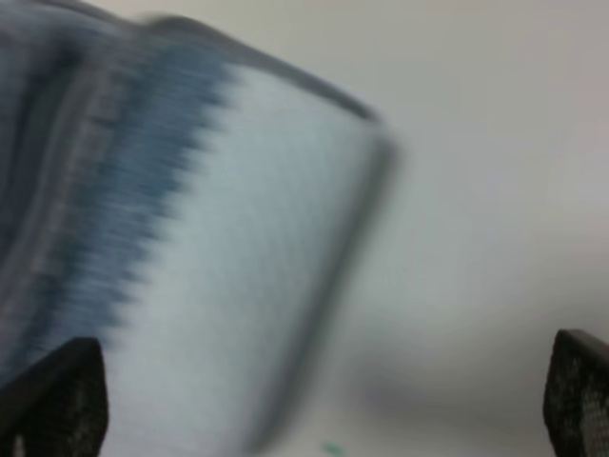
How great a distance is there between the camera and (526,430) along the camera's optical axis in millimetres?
320

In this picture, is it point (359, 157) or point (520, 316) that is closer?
point (359, 157)

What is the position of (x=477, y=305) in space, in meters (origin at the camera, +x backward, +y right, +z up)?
(-0.303, 0.089, -0.039)

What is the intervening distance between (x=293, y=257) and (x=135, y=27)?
0.121 m

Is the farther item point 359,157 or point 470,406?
point 470,406

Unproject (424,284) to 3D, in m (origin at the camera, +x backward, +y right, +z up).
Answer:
(-0.297, 0.061, -0.028)

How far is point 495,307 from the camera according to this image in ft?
1.000

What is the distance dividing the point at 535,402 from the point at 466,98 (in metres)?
0.167

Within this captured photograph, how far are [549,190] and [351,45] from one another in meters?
0.125

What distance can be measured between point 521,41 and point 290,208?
0.459 ft

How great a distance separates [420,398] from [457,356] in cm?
2.9

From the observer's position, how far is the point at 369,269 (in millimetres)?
292

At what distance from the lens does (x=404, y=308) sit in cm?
29.8

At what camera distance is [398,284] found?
0.295m

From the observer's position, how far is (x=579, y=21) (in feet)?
0.938

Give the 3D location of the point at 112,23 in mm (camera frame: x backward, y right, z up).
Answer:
(-249, -82, 88)

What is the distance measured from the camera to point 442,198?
291 mm

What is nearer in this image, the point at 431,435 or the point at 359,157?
the point at 359,157

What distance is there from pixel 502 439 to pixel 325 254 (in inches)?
5.80

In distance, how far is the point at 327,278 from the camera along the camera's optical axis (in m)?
0.282

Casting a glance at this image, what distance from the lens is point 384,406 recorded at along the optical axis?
30.4 cm
